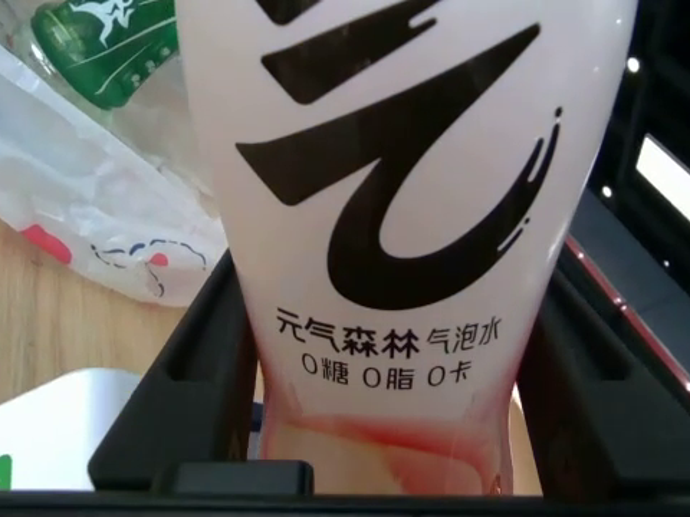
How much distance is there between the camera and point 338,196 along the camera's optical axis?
2.45 inches

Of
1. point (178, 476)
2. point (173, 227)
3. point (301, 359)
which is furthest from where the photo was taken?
point (173, 227)

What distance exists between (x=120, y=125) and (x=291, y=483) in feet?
1.097

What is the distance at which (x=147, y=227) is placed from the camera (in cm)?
22.2

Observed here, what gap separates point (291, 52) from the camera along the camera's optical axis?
0.176 feet

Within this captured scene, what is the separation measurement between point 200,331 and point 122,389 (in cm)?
5.0

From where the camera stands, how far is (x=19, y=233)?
20.0 cm

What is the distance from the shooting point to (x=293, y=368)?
0.277ft

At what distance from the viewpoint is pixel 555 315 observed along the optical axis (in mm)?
90

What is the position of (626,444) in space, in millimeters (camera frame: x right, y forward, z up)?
(40, 66, -26)

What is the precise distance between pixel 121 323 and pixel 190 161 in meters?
0.201

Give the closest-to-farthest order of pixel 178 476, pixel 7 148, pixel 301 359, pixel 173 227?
pixel 178 476 → pixel 301 359 → pixel 7 148 → pixel 173 227

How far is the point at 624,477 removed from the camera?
0.203ft

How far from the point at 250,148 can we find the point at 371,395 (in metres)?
0.047

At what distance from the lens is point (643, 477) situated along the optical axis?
0.202ft

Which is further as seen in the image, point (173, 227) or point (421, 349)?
point (173, 227)

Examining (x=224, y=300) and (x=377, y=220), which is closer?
(x=377, y=220)

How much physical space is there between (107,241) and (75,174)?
0.032 metres

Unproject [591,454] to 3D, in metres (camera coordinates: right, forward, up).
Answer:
(0.036, 0.069, -0.029)

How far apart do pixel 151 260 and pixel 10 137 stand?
0.075 metres

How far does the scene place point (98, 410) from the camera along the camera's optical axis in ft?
0.368

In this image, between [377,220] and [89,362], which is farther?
[89,362]

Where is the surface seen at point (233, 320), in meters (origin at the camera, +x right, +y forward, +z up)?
(-0.021, 0.089, -0.012)
